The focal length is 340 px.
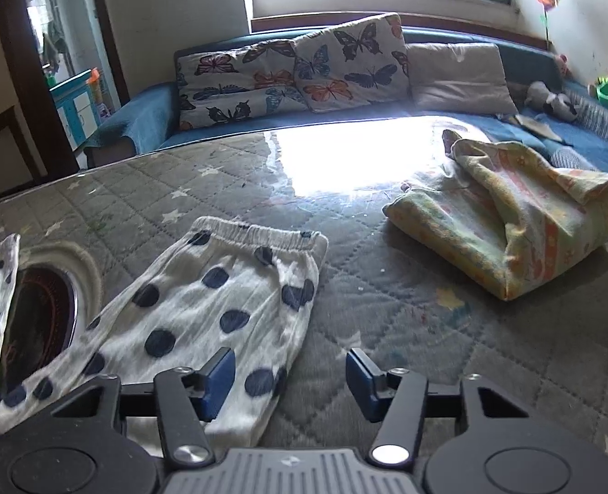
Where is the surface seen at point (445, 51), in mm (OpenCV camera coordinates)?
(705, -983, 1391)

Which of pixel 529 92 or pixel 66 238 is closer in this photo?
pixel 66 238

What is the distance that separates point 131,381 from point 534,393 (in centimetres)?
23.3

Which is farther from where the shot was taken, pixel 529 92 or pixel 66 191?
pixel 529 92

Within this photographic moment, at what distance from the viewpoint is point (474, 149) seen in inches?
11.12

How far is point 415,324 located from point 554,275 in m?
0.12

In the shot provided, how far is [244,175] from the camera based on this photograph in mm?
354

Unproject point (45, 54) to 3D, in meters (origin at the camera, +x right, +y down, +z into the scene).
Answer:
(-2.435, -1.940, 2.183)

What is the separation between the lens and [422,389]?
3.06 inches

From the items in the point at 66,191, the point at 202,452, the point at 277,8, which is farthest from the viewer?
the point at 277,8

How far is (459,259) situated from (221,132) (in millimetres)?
1256

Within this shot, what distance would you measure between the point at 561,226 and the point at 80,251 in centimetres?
41.4

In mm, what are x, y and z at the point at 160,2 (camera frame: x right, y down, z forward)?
(-735, -1324, 1355)

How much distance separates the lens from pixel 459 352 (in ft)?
0.57

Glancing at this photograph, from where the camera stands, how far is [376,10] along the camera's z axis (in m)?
1.86

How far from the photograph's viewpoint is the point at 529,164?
266 millimetres

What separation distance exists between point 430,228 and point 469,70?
1.63 m

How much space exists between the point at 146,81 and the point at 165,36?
280 millimetres

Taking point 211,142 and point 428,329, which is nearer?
point 428,329

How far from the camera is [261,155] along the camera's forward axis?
388mm

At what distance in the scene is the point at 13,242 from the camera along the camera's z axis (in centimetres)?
29.3

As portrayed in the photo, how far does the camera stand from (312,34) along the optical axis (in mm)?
1372

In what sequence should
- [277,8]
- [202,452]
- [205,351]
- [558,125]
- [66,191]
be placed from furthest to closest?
[277,8]
[558,125]
[66,191]
[205,351]
[202,452]
